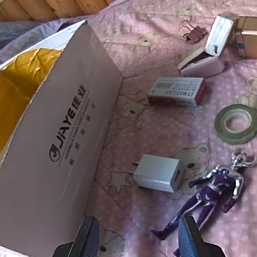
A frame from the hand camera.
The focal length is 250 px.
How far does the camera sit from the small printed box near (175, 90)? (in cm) 30.6 centimetres.
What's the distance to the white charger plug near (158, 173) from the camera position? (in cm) 24.6 centimetres.
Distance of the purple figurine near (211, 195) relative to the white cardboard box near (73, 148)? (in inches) 6.4 inches.
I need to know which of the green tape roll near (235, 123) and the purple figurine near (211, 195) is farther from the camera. The green tape roll.
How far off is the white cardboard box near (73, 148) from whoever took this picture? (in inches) 11.3 inches.
